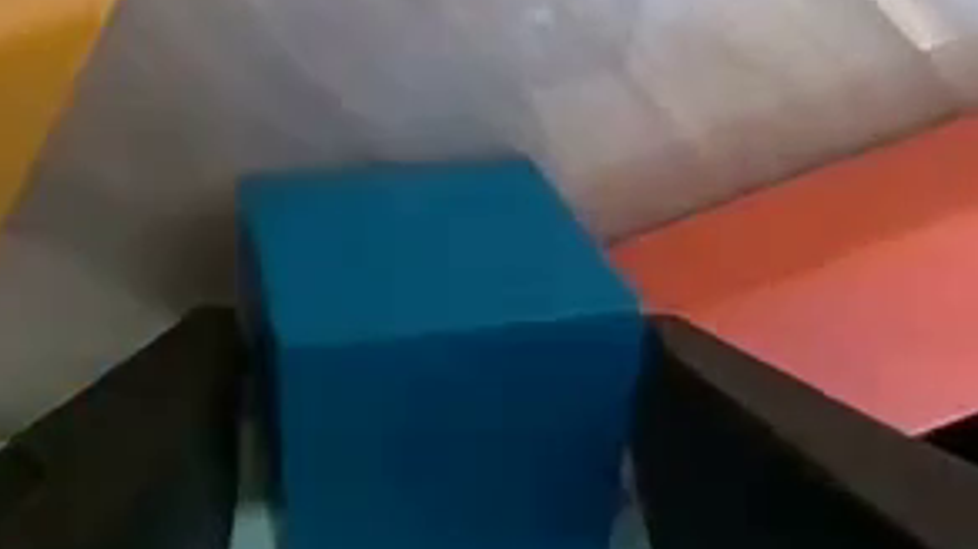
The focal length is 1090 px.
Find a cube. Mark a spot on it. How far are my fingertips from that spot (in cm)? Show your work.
Where the fingertips would meet: pixel (443, 361), depth ≈ 10.9 cm
Cube: pixel (443, 309), depth ≈ 9.1 cm
Ahead = object depth - fingertip depth = 9.1 - 10.9 = -1.8 cm
Right of the fingertips ≈ -0.2 cm
Down from the fingertips ≈ -0.7 cm
Total distance = sqrt(ahead^2 + right^2 + down^2) = sqrt((-1.8)^2 + (-0.2)^2 + (-0.7)^2) = 1.9 cm
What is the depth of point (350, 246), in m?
0.102
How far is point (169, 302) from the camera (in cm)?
12.4
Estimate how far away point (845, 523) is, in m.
0.072
